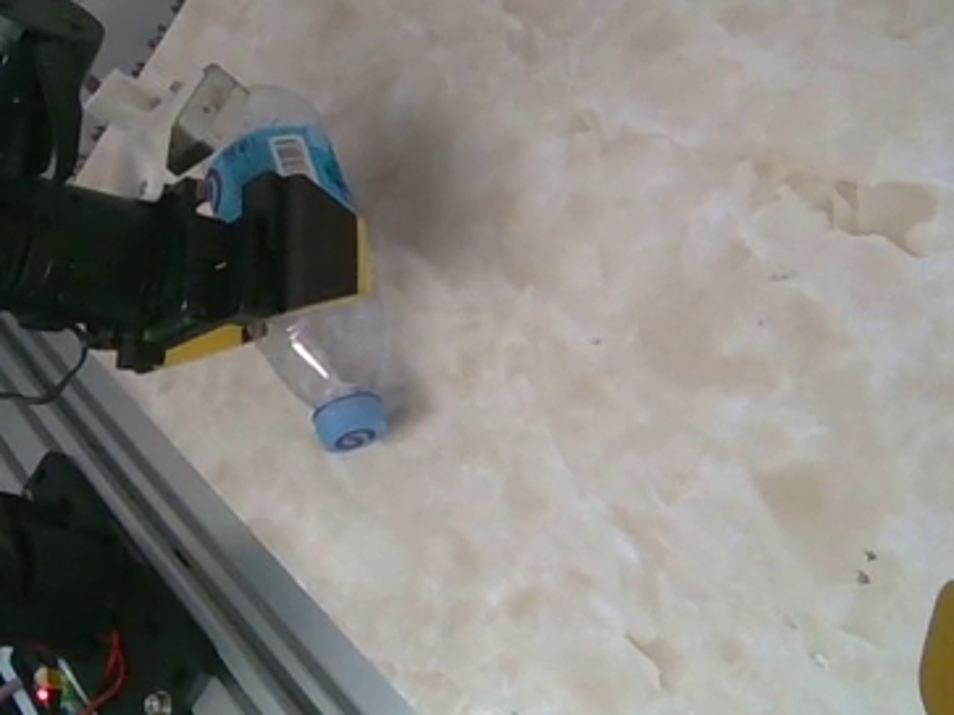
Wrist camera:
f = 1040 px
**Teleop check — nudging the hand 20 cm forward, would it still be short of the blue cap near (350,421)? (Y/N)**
Y

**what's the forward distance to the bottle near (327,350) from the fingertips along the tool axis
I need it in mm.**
Estimated 351 mm.

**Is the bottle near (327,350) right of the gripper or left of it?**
Left for the bottle near (327,350).

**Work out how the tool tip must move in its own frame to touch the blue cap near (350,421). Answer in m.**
Move the gripper 0.028 m to the left, 0.206 m down and 0.320 m forward.

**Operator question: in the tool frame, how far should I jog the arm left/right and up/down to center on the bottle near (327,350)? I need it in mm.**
In the gripper's frame, pointing the fingers straight at the bottle near (327,350) calls for a shift of 40 mm to the left and 187 mm down.

